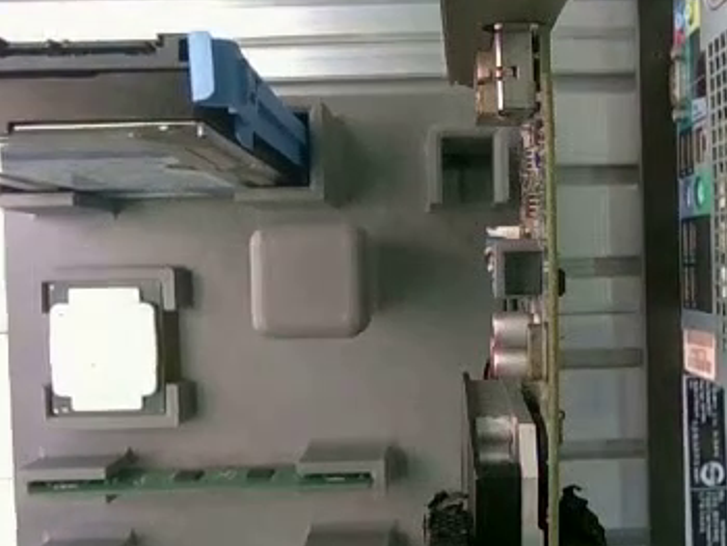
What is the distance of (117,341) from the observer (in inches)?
13.62

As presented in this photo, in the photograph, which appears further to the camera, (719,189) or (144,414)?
(144,414)

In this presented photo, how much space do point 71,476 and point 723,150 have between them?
0.278 metres

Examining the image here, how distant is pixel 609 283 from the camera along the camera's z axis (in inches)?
13.66

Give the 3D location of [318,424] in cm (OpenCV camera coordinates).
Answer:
(-1.8, 6.5, 35.5)

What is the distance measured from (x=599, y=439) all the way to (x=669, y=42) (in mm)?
171

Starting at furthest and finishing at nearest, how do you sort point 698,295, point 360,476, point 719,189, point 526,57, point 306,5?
1. point 306,5
2. point 360,476
3. point 698,295
4. point 719,189
5. point 526,57

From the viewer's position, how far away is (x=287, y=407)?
1.169ft

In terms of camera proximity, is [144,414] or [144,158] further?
[144,414]

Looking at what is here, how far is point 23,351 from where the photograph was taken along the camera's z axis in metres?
0.364

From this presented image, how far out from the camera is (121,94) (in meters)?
0.207

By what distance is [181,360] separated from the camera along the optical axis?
360 millimetres

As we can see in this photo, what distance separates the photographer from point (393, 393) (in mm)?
353

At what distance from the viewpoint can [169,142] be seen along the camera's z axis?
0.731 feet

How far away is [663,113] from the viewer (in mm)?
327

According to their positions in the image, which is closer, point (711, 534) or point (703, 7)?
point (703, 7)

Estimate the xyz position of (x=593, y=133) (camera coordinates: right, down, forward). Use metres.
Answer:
(0.100, -0.061, 0.347)

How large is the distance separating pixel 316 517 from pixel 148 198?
0.497ft

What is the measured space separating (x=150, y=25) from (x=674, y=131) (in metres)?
0.228

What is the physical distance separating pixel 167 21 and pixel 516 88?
0.851 feet

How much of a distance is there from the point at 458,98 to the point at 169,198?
0.419ft

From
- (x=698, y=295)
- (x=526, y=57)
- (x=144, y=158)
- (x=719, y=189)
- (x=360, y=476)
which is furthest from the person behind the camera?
(x=360, y=476)

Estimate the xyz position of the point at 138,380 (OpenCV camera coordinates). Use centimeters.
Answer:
(-9.0, 4.4, 34.5)
